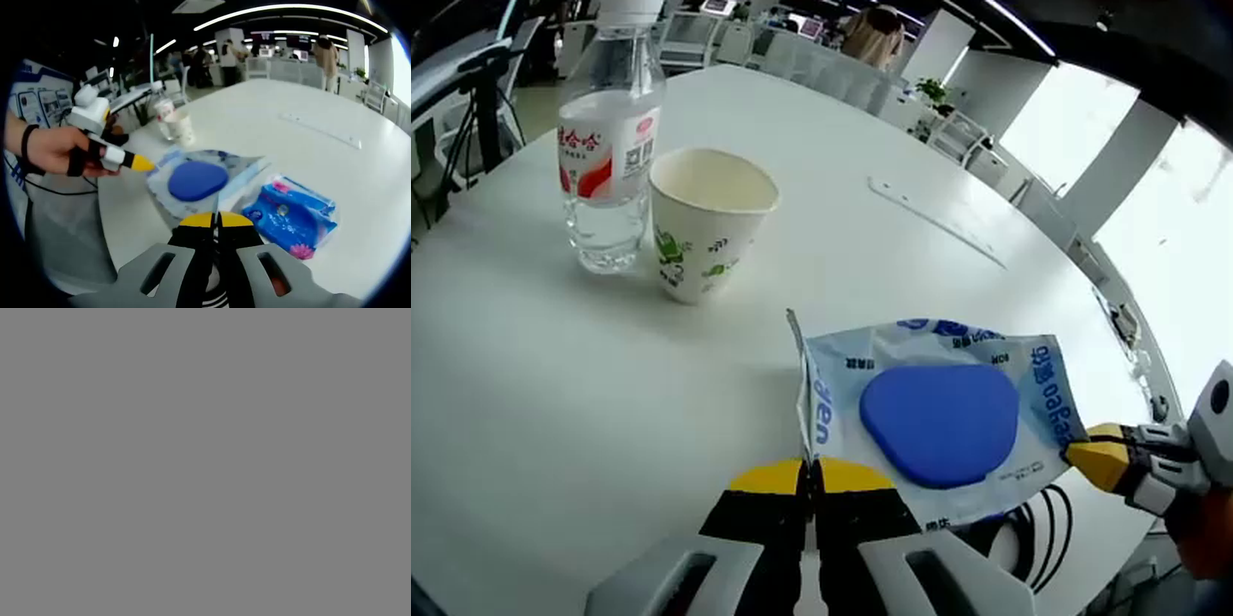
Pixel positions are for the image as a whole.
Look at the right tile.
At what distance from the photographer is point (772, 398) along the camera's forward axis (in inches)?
6.97

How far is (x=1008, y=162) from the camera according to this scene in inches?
124.01

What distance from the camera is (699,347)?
17.6cm

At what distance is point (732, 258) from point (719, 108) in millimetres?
421

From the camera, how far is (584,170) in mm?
112

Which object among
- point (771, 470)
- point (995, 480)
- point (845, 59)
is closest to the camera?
point (771, 470)

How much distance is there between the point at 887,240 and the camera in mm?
347

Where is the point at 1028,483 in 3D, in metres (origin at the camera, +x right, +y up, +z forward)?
(0.128, -0.105, 0.138)

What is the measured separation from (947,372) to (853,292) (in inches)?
4.53

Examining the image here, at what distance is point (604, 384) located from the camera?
0.136m

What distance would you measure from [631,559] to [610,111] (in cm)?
20.8

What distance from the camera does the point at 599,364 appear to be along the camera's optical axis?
0.462 ft

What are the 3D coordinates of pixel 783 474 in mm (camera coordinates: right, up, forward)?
(-12, -55, 92)

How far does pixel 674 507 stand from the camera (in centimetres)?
11.6

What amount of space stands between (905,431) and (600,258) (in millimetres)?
208

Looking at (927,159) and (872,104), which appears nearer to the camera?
(927,159)

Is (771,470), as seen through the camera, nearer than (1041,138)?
Yes
